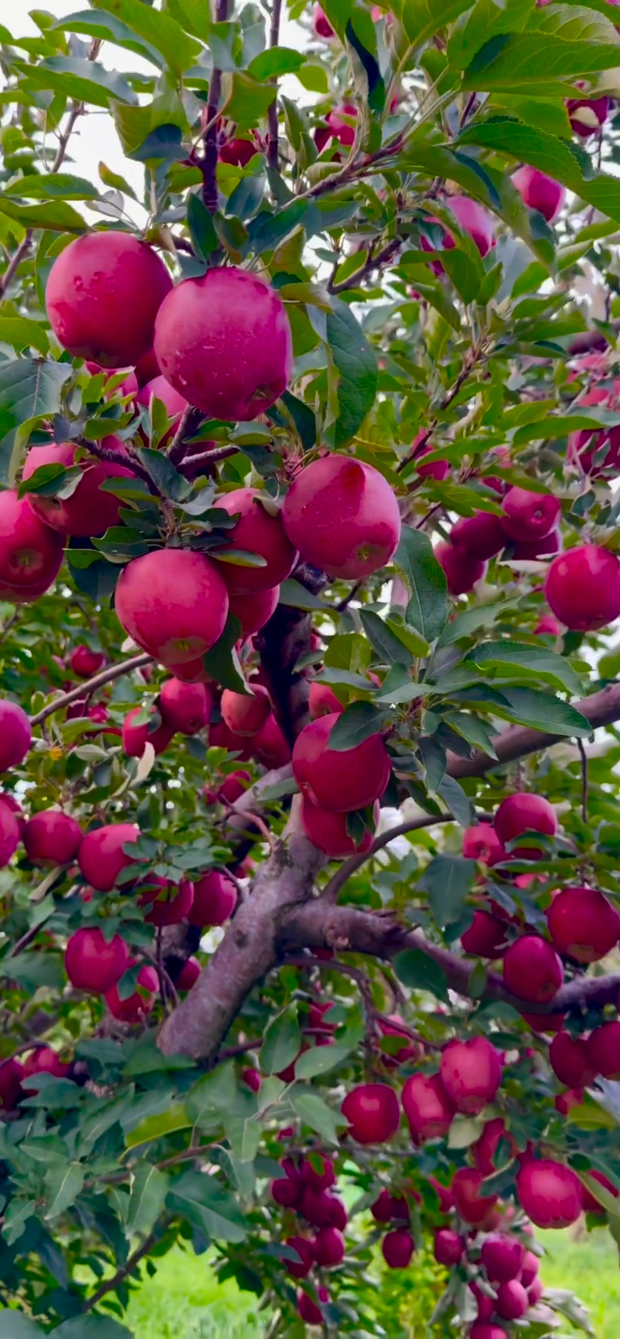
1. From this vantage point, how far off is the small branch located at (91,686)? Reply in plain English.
Depth: 1137 mm.
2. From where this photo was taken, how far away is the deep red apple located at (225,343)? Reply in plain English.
649 mm from the camera.
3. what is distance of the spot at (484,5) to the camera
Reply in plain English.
Estimated at 630 mm.
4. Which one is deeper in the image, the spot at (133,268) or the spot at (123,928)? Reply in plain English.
Farther: the spot at (123,928)
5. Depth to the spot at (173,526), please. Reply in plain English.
The spot at (173,526) sits about 763 mm away.
